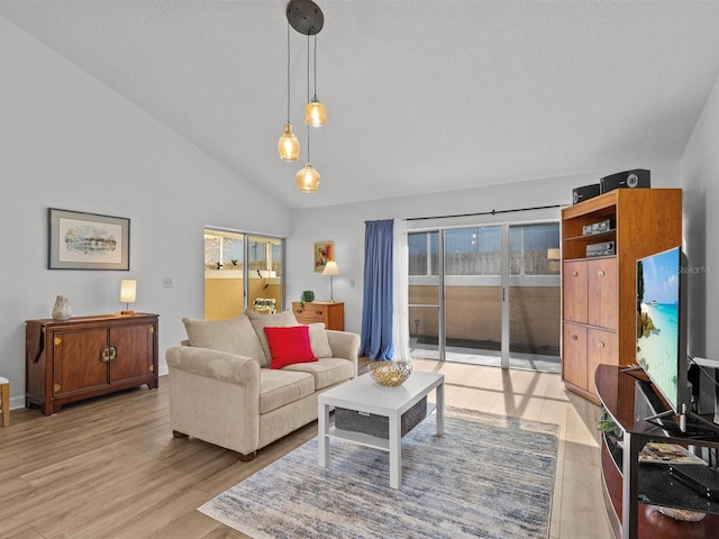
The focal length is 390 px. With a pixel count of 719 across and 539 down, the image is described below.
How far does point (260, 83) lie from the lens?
3711 mm

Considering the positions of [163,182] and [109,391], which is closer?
[109,391]

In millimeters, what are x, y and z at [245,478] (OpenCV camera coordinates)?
(-656, 1206, 2260)

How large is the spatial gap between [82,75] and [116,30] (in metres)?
0.94

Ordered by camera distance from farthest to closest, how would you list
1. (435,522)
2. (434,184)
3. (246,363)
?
1. (434,184)
2. (246,363)
3. (435,522)

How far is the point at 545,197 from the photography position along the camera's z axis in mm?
4641

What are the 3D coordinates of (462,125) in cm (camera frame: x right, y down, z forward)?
(99, -139, 379)

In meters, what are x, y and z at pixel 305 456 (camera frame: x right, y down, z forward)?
(-0.35, 1.21, 2.53)

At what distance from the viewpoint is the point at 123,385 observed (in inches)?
153

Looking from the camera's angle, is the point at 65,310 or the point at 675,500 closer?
the point at 675,500

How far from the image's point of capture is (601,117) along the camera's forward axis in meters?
3.33

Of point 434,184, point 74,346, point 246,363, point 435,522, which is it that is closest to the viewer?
point 435,522

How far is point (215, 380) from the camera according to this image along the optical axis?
259 cm

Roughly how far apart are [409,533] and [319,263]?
15.9 feet

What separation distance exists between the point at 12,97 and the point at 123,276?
1.89m

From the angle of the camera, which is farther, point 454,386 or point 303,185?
point 454,386

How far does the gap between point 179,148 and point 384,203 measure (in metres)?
2.83

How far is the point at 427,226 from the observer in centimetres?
546

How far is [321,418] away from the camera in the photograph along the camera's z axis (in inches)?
95.2

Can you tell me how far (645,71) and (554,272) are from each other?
2.49 m

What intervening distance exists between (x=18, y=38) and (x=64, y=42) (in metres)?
0.35

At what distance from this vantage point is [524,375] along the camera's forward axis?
15.2 ft

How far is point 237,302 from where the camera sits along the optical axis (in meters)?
5.80
